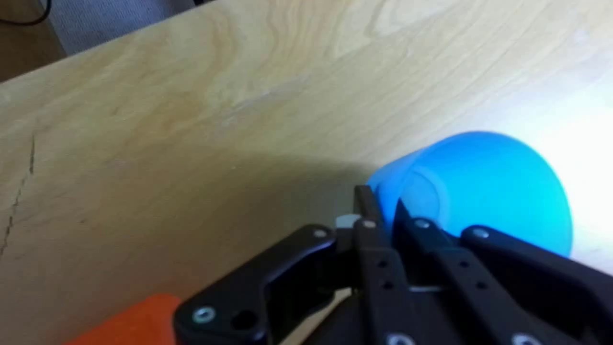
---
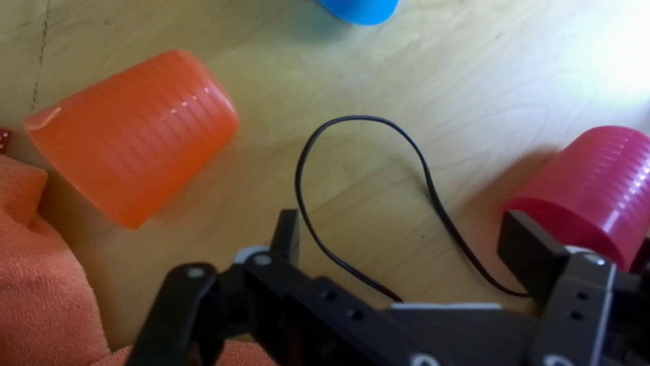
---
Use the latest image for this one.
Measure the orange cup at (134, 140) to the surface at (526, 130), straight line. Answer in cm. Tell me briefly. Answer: I get 26.4 centimetres.
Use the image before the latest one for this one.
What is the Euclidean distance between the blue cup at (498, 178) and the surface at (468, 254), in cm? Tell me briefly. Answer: About 9.8 centimetres apart.
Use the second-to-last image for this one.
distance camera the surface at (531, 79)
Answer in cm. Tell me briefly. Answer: The surface at (531, 79) sits about 25.7 centimetres away.
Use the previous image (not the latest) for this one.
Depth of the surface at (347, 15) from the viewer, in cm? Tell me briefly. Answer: It's 23.7 centimetres away.
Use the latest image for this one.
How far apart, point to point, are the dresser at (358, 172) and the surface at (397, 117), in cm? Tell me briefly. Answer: Just about 4.9 centimetres.
